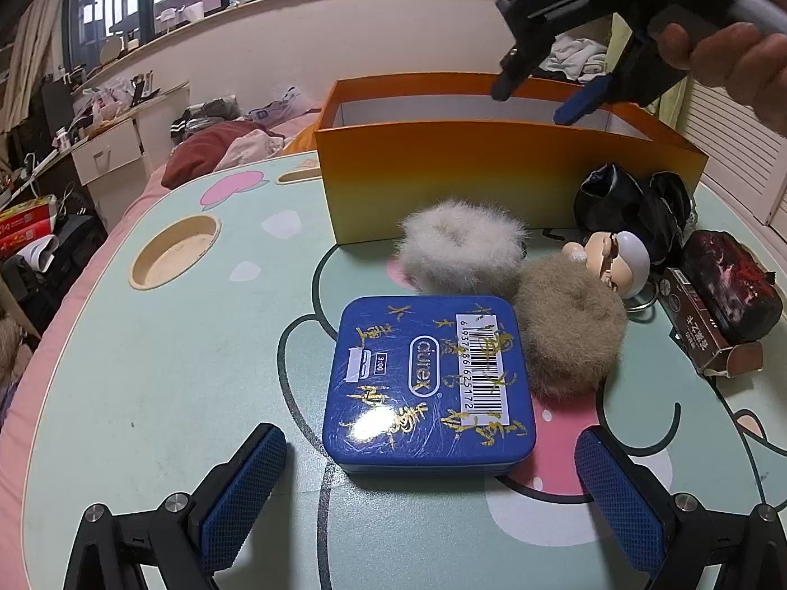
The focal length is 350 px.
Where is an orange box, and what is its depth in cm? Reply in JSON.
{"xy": [401, 143], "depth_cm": 15.3}
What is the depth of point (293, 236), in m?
0.210
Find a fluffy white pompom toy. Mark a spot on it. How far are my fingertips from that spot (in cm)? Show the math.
Where the fingertips would meet: at (427, 416), depth ≈ 13.1 cm
Fluffy white pompom toy: at (457, 247), depth ≈ 15.4 cm
Ahead = object depth - fingertip depth = 15.4 - 13.1 = 2.3 cm
Right of the fingertips ≈ 1.4 cm
Down from the fingertips ≈ -7.1 cm
Distance = sqrt(ahead^2 + right^2 + down^2) = sqrt(2.3^2 + 1.4^2 + (-7.1)^2) = 7.6 cm
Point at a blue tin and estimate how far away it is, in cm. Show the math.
Pixel: (429, 378)
Edges: (329, 383), (527, 385)
Size in pixels = sqrt((527 - 329)^2 + (385 - 383)^2) = 198 px
True size ≈ 7.2 cm
Depth = focal length * true size / size in pixels = 350 * 7.2 / 198 = 12.7 cm
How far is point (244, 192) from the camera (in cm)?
25.3
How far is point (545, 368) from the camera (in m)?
0.135
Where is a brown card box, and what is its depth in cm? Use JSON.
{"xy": [712, 355], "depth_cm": 13.6}
